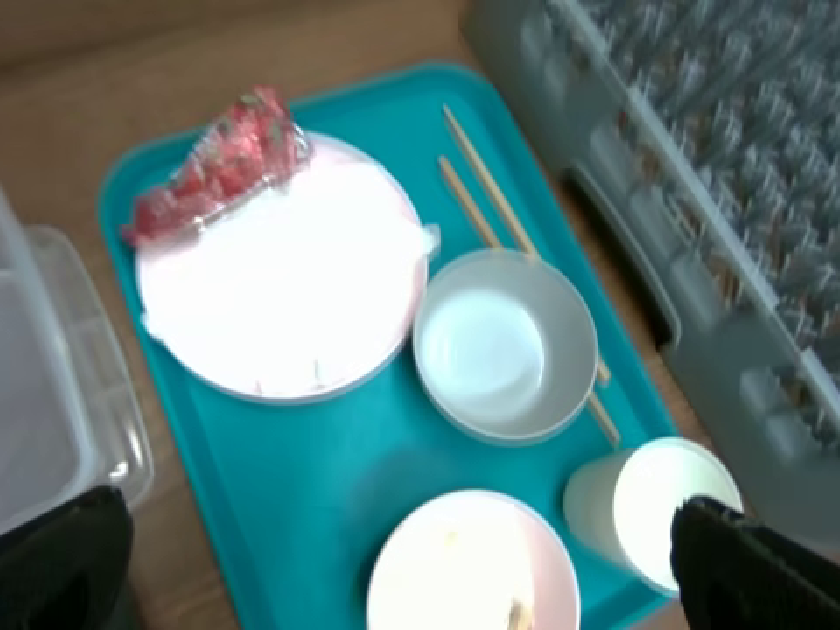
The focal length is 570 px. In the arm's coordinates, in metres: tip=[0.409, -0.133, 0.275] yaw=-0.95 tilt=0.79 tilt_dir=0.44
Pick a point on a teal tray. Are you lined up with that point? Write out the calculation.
Teal tray: at (310, 475)
Where the gripper would land if it went straight down: (325, 505)
Offset right in the image ≈ -0.011 m
Offset up in the image ≈ 0.018 m
Image right, in the arm's axes = (cos(yaw), sin(yaw)) = (cos(-0.95), sin(-0.95)) = (0.582, -0.813)
Image up, in the arm's axes = (-sin(yaw), cos(yaw)) = (0.813, 0.582)
Move = offset right × image right + offset up × image up = -0.011 × (0.582, -0.813) + 0.018 × (0.813, 0.582) = (0.008, 0.019) m
Goal = tip + move = (0.409, -0.133) + (0.008, 0.019) = (0.417, -0.114) m
Length of the move = √(0.008² + 0.019²) = 0.021 m
Lined up (within 0.02 m)? 0.021 ≥ 0.02, so no
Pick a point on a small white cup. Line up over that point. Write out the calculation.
Small white cup: at (630, 489)
Where the gripper would land if it went straight down: (325, 505)
Offset right in the image ≈ 0.156 m
Offset up in the image ≈ 0.009 m
Image right, in the arm's axes = (cos(yaw), sin(yaw)) = (cos(-0.95), sin(-0.95)) = (0.582, -0.813)
Image up, in the arm's axes = (-sin(yaw), cos(yaw)) = (0.813, 0.582)
Move = offset right × image right + offset up × image up = 0.156 × (0.582, -0.813) + 0.009 × (0.813, 0.582) = (0.098, -0.122) m
Goal = tip + move = (0.409, -0.133) + (0.098, -0.122) = (0.507, -0.255) m
Length of the move = √(0.098² + (-0.122)²) = 0.156 m
Lined up before moving (within 0.02 m)? 0.156 ≥ 0.02, so no
